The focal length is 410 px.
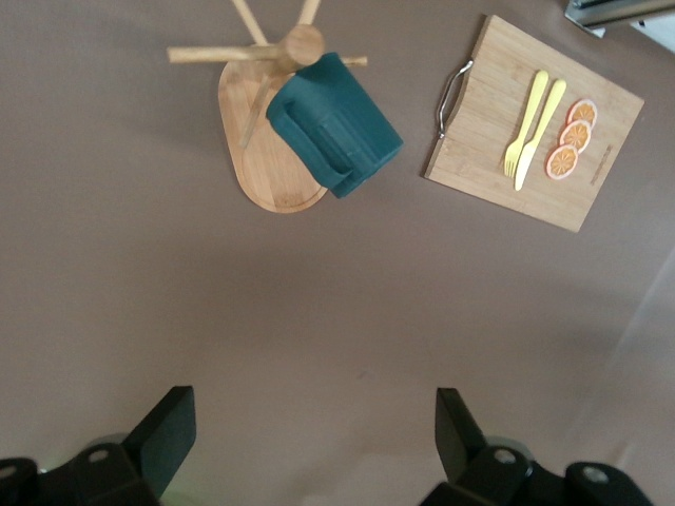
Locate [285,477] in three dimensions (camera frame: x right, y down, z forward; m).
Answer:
(-0.105, 0.414, 0.766)

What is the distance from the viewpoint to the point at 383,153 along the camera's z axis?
32.7cm

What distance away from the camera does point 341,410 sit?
0.749 metres

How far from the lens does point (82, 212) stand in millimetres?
522

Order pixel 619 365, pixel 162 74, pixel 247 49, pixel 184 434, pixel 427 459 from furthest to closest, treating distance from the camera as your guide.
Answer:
1. pixel 619 365
2. pixel 427 459
3. pixel 162 74
4. pixel 247 49
5. pixel 184 434

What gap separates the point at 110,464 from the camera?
0.101m

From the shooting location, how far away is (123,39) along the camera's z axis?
0.472 meters

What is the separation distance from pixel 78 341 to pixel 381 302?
0.458m

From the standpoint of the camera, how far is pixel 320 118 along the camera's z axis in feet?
1.030

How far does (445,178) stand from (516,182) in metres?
0.128

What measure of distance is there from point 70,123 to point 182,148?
128 millimetres

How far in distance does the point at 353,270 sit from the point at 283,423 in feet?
1.006

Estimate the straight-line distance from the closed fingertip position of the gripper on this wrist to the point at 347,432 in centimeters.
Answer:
66.4

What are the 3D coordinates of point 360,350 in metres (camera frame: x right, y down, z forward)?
(0.034, 0.162, 0.714)

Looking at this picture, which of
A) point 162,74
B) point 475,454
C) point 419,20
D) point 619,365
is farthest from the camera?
point 619,365

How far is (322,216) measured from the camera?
24.10 inches

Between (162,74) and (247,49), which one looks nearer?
(247,49)

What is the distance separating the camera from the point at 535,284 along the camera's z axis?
30.43 inches

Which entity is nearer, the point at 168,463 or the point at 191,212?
the point at 168,463

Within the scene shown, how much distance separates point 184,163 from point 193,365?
311mm

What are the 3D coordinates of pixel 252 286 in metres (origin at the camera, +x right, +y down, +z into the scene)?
(-0.134, 0.043, 0.620)

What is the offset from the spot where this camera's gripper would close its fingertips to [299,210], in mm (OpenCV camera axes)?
(-50, -130, 425)

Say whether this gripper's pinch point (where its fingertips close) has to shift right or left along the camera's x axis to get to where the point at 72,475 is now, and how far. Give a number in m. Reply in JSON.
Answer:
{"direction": "left", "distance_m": 0.055}

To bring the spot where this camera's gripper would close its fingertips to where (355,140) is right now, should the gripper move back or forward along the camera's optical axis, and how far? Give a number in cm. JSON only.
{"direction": "forward", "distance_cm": 15.3}

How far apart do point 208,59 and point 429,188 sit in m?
0.432

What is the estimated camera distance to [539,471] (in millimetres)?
108

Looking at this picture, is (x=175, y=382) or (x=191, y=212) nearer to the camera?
(x=191, y=212)
